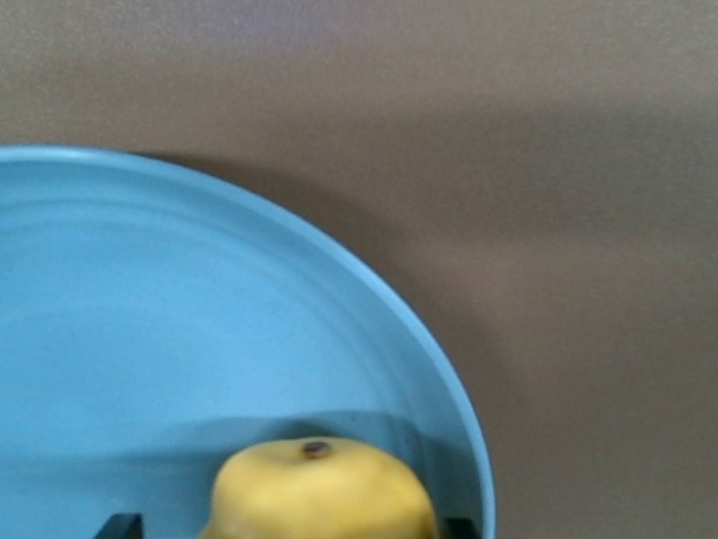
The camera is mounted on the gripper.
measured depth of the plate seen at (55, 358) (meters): 0.160
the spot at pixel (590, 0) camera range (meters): 0.150
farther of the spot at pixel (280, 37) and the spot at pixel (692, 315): spot at pixel (692, 315)
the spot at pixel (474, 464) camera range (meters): 0.158
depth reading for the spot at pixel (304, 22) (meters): 0.146
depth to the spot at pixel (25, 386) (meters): 0.161
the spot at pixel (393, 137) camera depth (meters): 0.155
